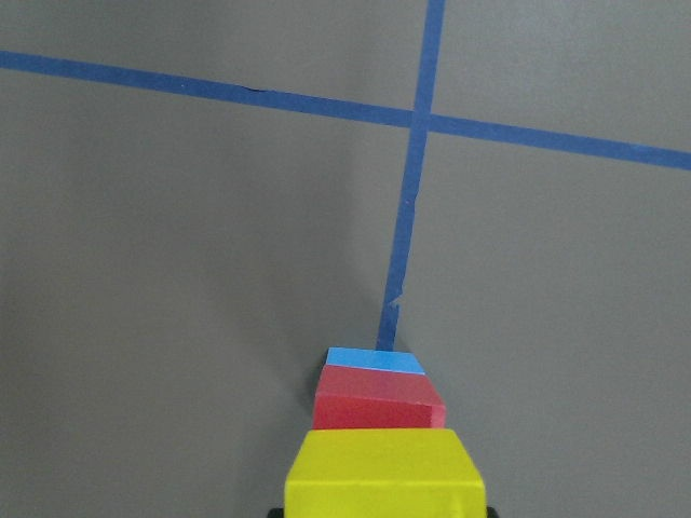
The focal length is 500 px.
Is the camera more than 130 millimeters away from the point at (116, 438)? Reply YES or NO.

YES

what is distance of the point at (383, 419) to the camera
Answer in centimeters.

Estimated at 19.4 centimeters.

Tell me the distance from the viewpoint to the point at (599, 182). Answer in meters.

Estimated at 0.285 meters.

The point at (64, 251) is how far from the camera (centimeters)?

Roughly 28.5 centimeters.

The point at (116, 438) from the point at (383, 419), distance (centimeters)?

Somewhere around 17.8 centimeters.

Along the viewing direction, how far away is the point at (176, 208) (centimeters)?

That's 28.5 centimeters.

